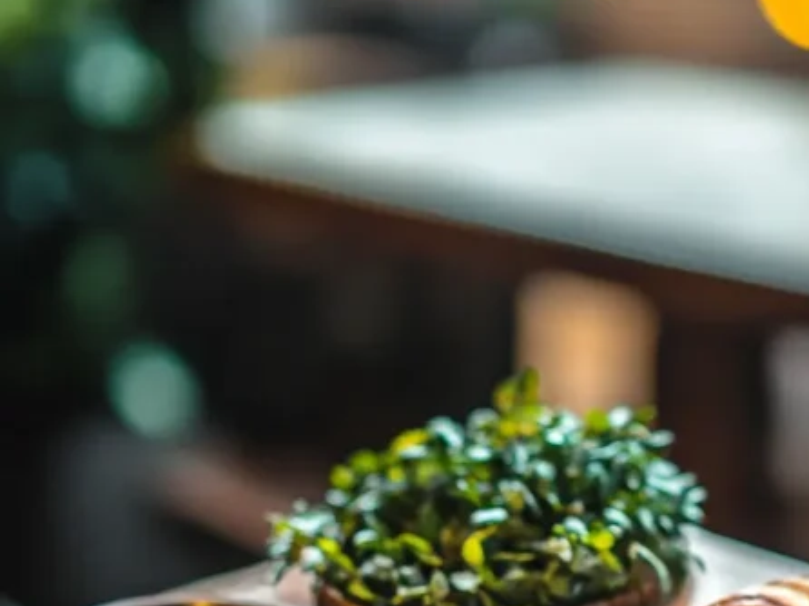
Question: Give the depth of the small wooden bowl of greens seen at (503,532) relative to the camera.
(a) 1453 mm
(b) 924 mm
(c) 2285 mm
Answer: (b) 924 mm

